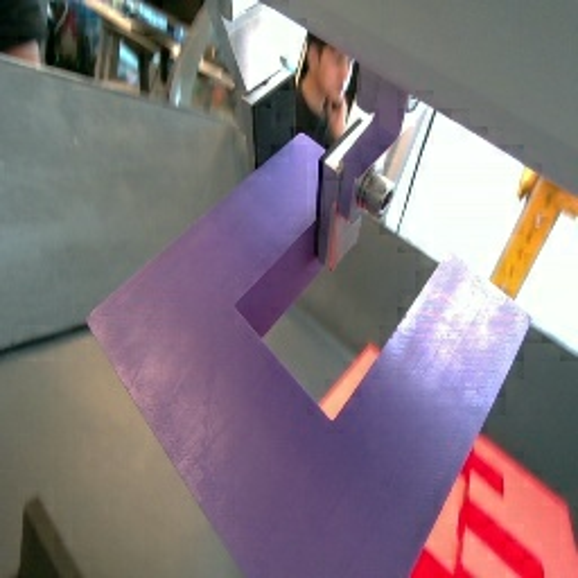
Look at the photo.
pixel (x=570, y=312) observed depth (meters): 1.808
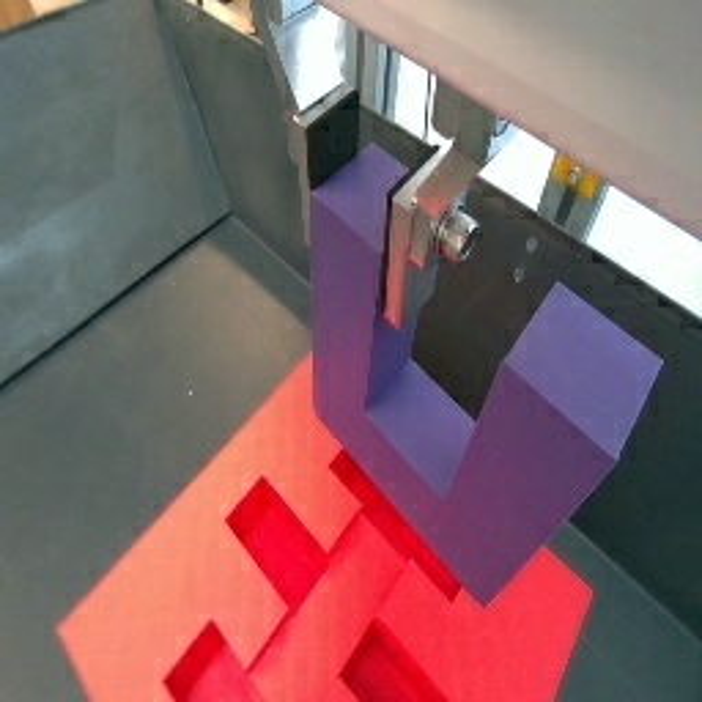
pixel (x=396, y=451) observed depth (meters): 0.168
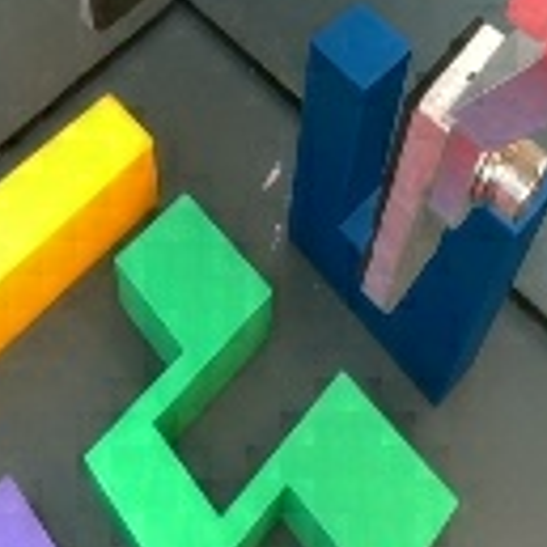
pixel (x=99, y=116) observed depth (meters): 0.330
